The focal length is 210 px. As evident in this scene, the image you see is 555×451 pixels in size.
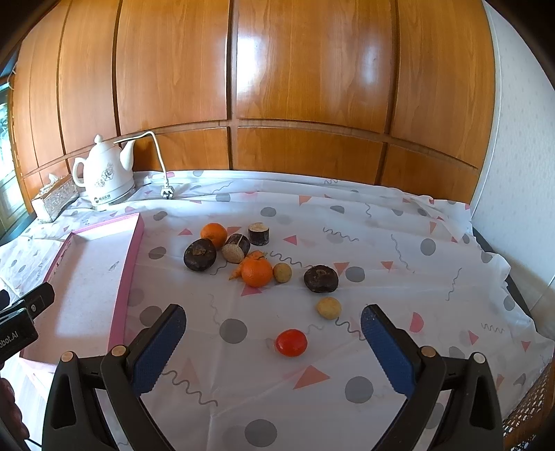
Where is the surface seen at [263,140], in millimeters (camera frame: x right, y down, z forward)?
(-22, -246, 478)

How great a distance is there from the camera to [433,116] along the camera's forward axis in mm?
359

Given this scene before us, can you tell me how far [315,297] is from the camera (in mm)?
258

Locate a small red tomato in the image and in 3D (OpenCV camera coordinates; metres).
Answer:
(291, 342), at (0.018, 0.097, 0.188)

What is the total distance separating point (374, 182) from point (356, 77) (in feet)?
0.92

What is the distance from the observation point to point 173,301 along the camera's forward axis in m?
0.24

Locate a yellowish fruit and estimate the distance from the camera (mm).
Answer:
[329, 307], 228 mm

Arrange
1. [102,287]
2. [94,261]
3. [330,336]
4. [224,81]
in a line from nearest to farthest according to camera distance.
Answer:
[330,336] → [102,287] → [94,261] → [224,81]

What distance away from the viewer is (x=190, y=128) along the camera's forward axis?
47.0 cm

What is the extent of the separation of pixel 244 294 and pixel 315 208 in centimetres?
23.2

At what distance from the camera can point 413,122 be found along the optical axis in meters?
0.39

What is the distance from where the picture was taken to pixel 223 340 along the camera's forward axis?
204mm

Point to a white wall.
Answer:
(513, 173)

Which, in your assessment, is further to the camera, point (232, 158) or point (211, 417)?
point (232, 158)

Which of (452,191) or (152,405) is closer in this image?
(152,405)

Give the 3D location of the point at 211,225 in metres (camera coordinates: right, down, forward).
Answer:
(-0.093, -0.025, 0.312)

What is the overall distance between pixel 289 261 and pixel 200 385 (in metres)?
0.21

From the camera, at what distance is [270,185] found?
1.584 ft

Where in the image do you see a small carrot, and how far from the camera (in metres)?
[236,272], 0.278 metres

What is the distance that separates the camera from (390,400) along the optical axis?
0.469 ft

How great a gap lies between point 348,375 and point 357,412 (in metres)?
0.04
